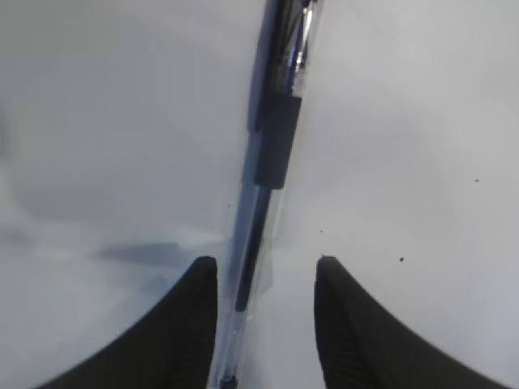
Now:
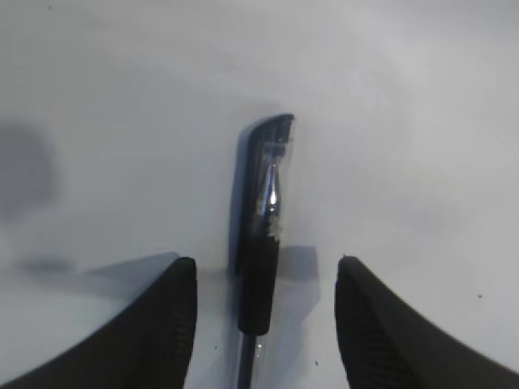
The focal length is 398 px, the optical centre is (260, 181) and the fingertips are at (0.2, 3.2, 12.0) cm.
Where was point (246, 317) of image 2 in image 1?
[263, 170]
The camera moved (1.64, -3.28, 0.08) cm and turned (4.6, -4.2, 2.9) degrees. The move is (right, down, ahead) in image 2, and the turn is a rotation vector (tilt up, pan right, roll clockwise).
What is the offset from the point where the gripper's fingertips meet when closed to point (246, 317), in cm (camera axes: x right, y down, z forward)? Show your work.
Match in image 1: (263, 170)
Lens distortion: small
Corrected for the turn = (263, 170) rotated by (-4.6, 4.2, -2.9) degrees = (293, 201)
Parallax in y = 201 − 317 = -116 px
Pixels from centre = 201 − 181 = 20 px
Depth = (focal length × move down − pixels from centre × move ahead) ÷ parallax = (398 × (-3.28) − 20 × 0.08) ÷ (-116) = (-1305.44 − 1.6) ÷ (-116) = -1307.04 ÷ (-116) = 11.3 cm
Right of the camera = (x − centre x) × depth ÷ focal length = (246 − 260) × 11.3 ÷ 398 = -0.4 cm
Down from the camera = (y − centre y) × depth ÷ focal length = (317 − 181) × 11.3 ÷ 398 = 3.9 cm
From the fingertips = (right, down, depth) − fingertips = (-0.4, 3.9, 11.3) − (0.2, 3.2, 12.0) = (-0.6, 0.7, -0.7) cm
Is that point where the fingertips would close? yes
